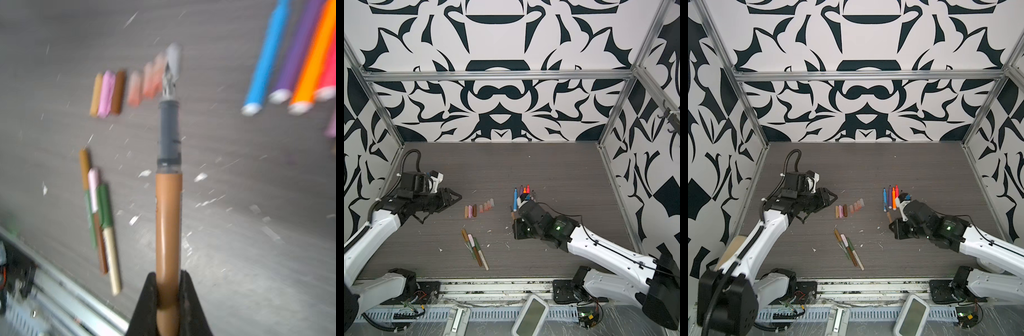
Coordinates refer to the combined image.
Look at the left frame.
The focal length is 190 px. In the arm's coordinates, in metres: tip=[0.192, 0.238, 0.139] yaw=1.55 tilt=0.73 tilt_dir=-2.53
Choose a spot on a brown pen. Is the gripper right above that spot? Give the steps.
Brown pen: at (169, 221)
Where the gripper would land: (166, 281)
Gap right in the picture ≈ 0.009 m
Gap up in the picture ≈ 0.030 m
Picture right, in the arm's axes = (cos(yaw), sin(yaw)) = (cos(1.55), sin(1.55)) = (0.021, 1.000)
Picture up, in the arm's axes = (-sin(yaw), cos(yaw)) = (-1.000, 0.021)
Move = gap right × picture right + gap up × picture up = 0.009 × (0.021, 1.000) + 0.030 × (-1.000, 0.021) = (-0.030, 0.010) m
Goal = tip + move = (0.192, 0.238) + (-0.030, 0.010) = (0.162, 0.248) m
Length of the move = √((-0.030)² + 0.010²) = 0.032 m
Lined up (within 0.02 m)? 0.032 ≥ 0.02, so no
